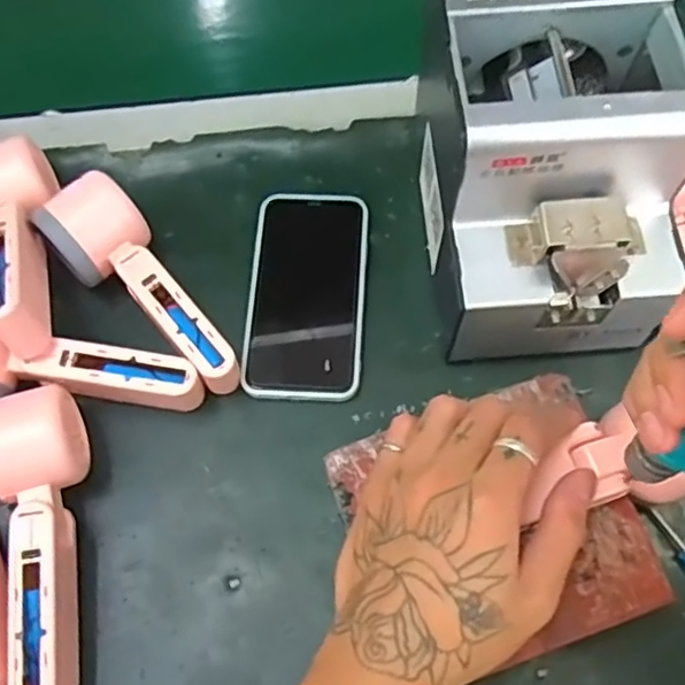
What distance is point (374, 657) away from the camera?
0.982ft

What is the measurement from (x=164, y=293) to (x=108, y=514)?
0.136m

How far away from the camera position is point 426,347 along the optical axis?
1.464ft

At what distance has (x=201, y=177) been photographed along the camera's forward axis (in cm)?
49.3

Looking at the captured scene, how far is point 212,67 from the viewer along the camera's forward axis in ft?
3.030

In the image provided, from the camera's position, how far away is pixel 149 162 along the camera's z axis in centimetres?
49.5

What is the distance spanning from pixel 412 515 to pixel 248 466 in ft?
0.452

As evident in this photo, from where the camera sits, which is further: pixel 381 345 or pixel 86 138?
pixel 86 138

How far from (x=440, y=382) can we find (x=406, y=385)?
22 mm

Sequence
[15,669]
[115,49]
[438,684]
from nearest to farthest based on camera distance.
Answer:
[438,684]
[15,669]
[115,49]

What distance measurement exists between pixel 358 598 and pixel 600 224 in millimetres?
222

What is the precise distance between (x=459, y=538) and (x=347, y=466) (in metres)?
0.093

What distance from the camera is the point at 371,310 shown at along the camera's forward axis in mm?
453

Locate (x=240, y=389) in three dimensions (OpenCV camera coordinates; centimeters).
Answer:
(-6.4, 2.9, 43.4)

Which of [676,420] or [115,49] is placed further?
[115,49]

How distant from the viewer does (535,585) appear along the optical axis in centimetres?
30.1

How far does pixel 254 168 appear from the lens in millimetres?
495

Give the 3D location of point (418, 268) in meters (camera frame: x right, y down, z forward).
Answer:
(0.051, -0.050, 0.466)

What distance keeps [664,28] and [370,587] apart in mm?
324

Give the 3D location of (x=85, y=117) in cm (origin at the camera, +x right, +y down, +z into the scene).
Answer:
(-19.5, -17.1, 52.5)

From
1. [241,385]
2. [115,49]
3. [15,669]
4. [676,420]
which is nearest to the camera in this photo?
[676,420]

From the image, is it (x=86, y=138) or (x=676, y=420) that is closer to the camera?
(x=676, y=420)

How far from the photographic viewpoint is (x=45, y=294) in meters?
0.414
